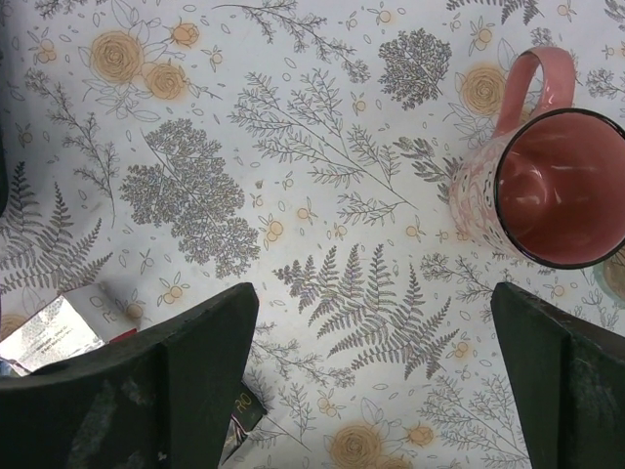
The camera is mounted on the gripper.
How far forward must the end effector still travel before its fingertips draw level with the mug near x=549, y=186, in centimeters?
16.3
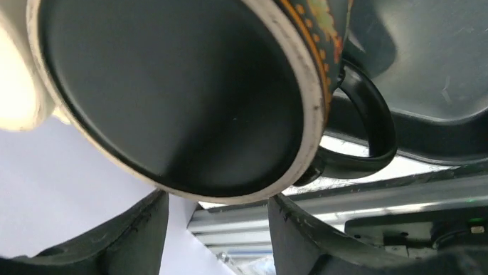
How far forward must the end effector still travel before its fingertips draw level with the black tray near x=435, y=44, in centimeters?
6.5
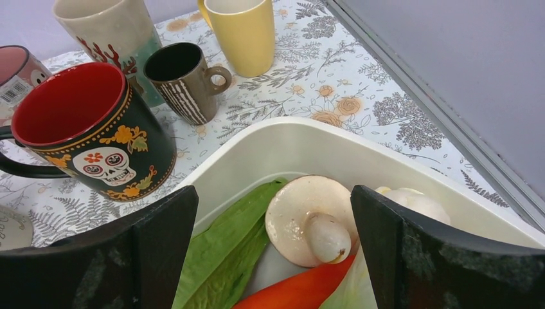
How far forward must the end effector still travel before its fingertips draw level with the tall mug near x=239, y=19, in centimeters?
24.0
